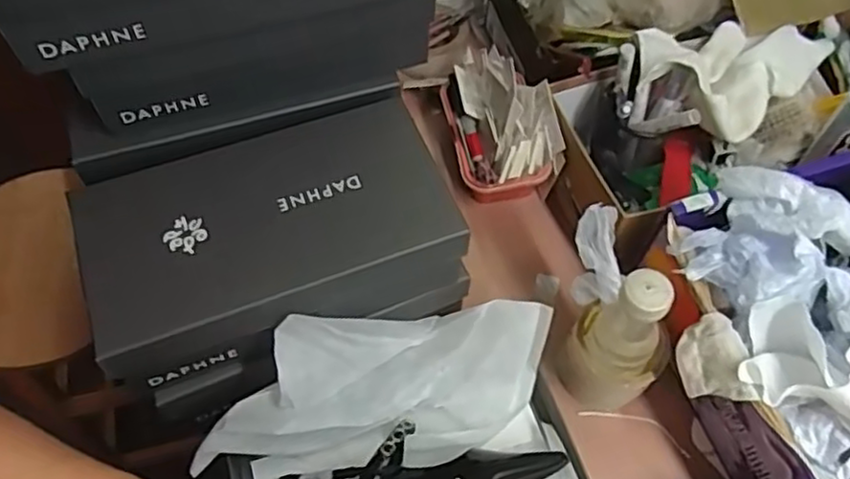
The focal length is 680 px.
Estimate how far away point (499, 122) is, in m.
0.73
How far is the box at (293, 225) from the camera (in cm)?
59.4
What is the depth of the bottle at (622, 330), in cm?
60.8
